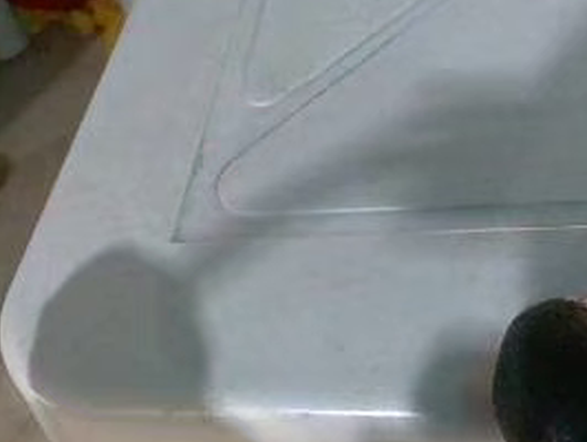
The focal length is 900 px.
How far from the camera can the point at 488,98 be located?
16.0 centimetres

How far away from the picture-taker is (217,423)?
12.2cm

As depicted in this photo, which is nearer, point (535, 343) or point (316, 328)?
point (535, 343)

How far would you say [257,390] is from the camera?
123mm

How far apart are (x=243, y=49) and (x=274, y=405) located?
8.5 cm

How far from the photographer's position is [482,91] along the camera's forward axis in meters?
0.161

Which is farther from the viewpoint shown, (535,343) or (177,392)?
(177,392)

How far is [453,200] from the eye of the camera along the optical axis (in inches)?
5.67

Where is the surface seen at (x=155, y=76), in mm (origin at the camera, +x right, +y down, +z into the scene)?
(-28, -29, 179)

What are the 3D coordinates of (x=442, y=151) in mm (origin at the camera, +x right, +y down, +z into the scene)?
(24, -11, 152)

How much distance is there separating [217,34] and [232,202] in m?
0.051

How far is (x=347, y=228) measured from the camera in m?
0.142

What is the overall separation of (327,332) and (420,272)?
0.054ft

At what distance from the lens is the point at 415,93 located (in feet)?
0.541

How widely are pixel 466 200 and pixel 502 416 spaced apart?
0.154 ft

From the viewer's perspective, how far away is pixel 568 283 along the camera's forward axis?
12.8cm

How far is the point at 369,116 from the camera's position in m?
0.162

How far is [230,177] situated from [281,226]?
16mm

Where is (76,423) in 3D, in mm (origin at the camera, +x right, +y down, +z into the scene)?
(-32, 30, 127)

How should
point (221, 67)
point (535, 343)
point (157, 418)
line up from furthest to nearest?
point (221, 67) > point (157, 418) > point (535, 343)

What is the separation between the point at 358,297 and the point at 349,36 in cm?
6.8

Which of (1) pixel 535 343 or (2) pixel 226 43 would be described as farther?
(2) pixel 226 43

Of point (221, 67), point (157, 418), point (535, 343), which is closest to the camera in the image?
point (535, 343)
